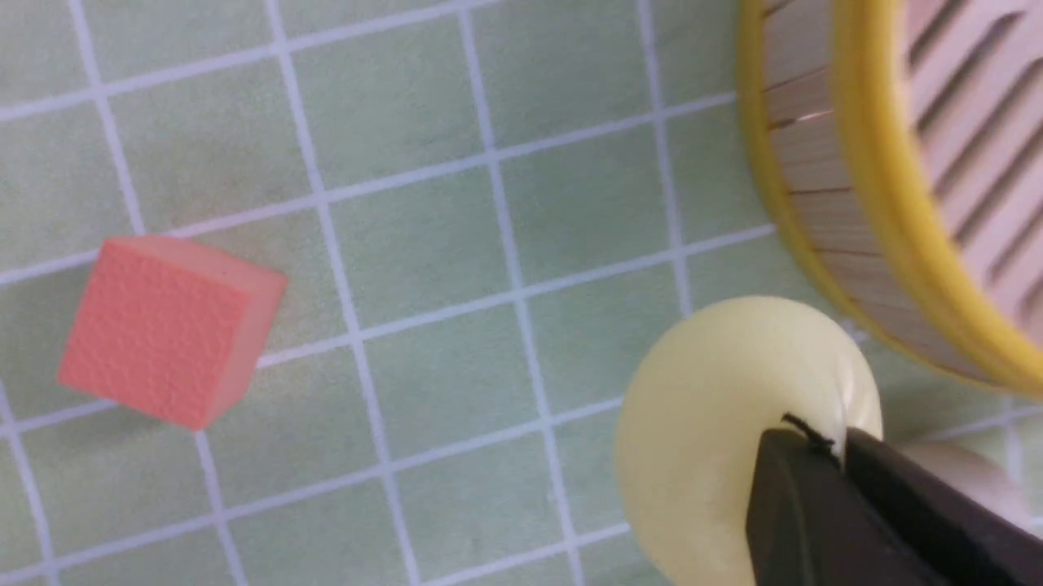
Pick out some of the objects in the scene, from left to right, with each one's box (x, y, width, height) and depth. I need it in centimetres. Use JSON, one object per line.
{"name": "red cube block", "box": [59, 236, 228, 194], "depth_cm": 16.8}
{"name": "yellow round basket", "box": [739, 0, 304, 397], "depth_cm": 14.9}

